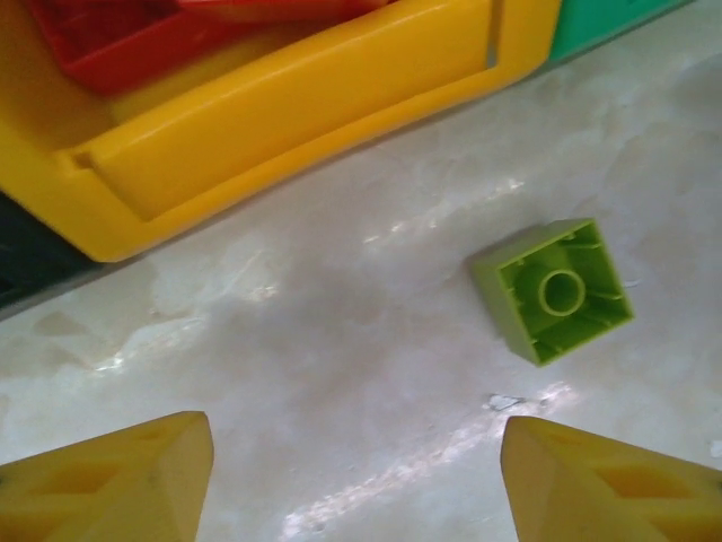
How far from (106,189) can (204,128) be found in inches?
0.92

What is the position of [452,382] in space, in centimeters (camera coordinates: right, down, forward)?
(3.3, 3.5, 14.6)

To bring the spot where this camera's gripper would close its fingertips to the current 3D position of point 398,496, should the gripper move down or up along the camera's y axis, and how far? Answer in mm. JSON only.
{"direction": "down", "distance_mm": 39}

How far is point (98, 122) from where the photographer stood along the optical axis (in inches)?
4.32

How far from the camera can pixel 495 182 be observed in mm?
142

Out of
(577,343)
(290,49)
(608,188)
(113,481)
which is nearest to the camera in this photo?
(113,481)

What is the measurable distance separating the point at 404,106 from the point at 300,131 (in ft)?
0.084

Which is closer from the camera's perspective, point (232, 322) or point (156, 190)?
point (156, 190)

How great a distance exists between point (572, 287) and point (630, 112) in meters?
0.066

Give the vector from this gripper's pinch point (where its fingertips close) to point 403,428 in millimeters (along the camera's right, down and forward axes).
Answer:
(15, 16, 52)

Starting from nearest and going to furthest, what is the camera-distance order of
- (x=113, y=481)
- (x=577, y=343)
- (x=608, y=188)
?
(x=113, y=481)
(x=577, y=343)
(x=608, y=188)

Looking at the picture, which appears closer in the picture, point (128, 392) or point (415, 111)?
point (415, 111)

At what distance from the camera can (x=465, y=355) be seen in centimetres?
14.5

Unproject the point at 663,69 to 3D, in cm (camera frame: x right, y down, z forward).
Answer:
(10.1, -6.7, 14.3)

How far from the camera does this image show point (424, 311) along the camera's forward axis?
0.469ft

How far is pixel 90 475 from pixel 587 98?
164mm

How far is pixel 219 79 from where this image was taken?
89 millimetres

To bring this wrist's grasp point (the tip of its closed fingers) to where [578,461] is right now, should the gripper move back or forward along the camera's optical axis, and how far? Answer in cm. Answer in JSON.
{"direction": "back", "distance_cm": 2.3}

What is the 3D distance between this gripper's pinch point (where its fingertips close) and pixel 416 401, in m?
0.055

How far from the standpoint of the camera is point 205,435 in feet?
0.301

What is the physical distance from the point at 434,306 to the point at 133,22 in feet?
0.374

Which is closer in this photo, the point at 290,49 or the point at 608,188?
the point at 290,49

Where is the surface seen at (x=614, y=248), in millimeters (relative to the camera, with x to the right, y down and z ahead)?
(87, -9, 147)

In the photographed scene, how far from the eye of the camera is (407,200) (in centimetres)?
14.0

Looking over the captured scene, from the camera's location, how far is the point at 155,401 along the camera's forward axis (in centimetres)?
13.8

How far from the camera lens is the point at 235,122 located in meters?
0.092

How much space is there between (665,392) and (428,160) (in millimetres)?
114
